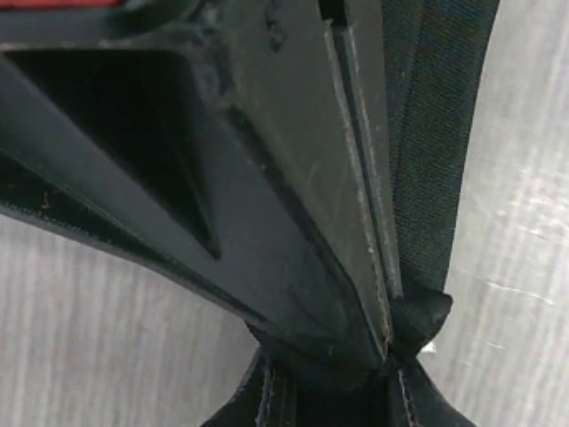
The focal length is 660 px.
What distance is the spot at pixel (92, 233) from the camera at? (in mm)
100
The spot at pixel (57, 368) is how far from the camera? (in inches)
6.6
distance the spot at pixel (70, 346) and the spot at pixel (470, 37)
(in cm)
12.0
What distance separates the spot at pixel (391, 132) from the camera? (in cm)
14.2
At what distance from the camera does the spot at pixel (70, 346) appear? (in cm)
16.6
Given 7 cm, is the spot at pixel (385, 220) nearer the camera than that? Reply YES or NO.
NO
